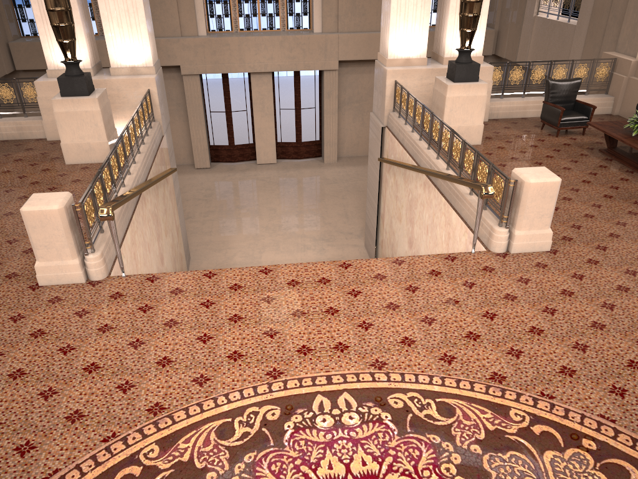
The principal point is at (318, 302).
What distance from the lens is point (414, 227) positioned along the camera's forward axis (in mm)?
8697

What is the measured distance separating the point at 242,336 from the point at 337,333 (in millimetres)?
813

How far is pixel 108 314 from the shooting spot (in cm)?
501

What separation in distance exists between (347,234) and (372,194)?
1.99 m

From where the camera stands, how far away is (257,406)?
4002 mm

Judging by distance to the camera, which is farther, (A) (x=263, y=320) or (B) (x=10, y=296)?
(B) (x=10, y=296)

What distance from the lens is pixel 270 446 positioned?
3.68 metres

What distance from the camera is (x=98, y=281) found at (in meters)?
5.49

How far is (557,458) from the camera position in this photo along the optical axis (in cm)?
358

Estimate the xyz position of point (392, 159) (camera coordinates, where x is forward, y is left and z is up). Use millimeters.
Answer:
(9201, -1238, 2388)

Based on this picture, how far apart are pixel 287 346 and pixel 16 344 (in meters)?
2.29

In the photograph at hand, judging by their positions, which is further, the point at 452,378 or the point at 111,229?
the point at 111,229

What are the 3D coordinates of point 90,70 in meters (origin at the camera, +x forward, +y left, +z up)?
(9.22, 3.83, 3.89)

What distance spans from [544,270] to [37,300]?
16.4ft

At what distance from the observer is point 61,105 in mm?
8002

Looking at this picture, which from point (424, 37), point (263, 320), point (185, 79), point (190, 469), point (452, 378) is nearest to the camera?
point (190, 469)

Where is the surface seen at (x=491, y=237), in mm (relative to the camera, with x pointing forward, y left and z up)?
(5926, -1860, 697)

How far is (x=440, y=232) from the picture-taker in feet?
24.5

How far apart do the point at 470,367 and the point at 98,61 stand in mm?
8814

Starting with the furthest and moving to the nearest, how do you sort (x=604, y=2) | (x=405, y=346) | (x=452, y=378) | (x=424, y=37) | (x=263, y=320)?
(x=604, y=2) → (x=424, y=37) → (x=263, y=320) → (x=405, y=346) → (x=452, y=378)

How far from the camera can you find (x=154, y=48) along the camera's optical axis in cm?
960

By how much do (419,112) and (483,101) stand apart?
3.74 feet

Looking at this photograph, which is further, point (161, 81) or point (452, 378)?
point (161, 81)
